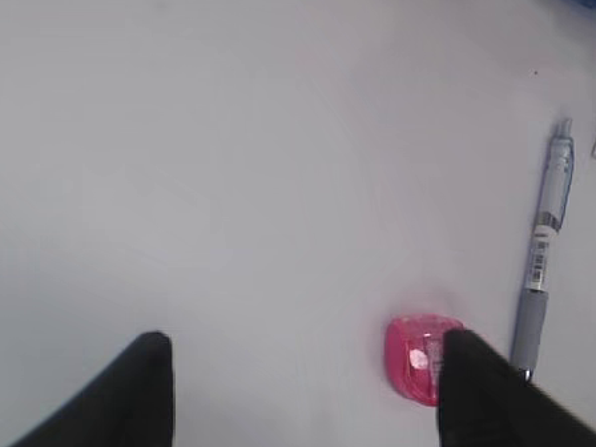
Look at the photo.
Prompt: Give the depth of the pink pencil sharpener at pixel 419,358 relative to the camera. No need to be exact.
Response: 30 centimeters

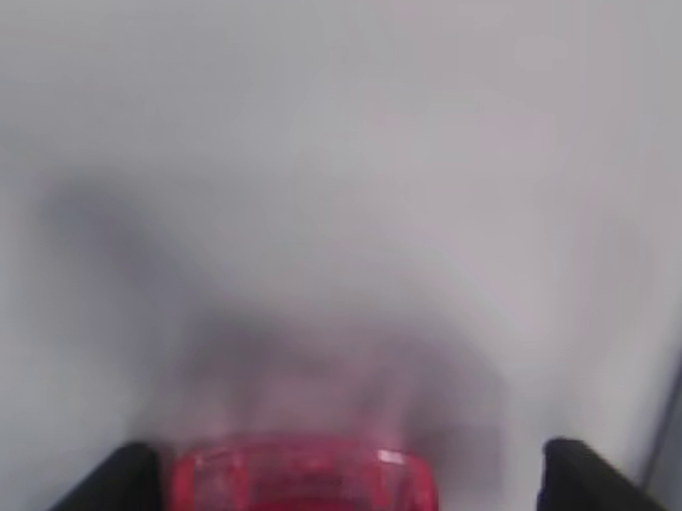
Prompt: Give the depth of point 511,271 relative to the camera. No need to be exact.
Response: 12 centimeters

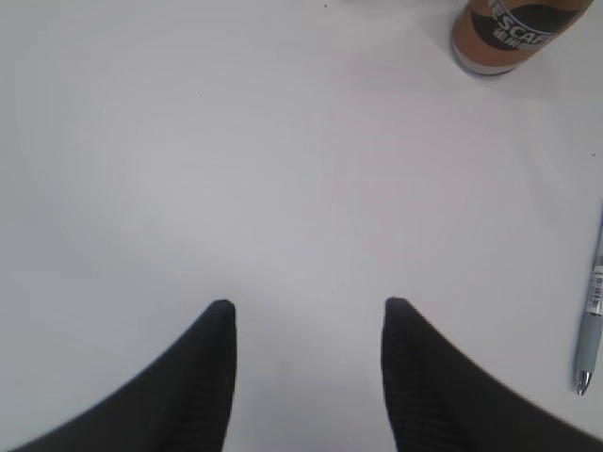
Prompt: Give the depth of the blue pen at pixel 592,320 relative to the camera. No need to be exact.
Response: 32 centimeters

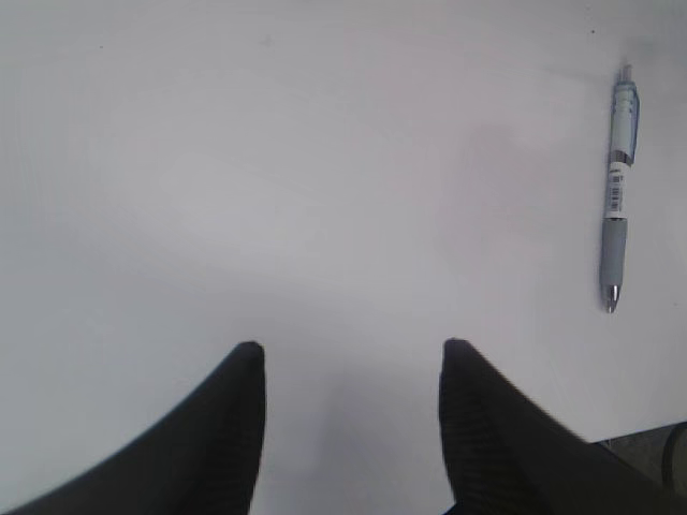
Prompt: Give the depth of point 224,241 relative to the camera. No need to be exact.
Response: 29 centimeters

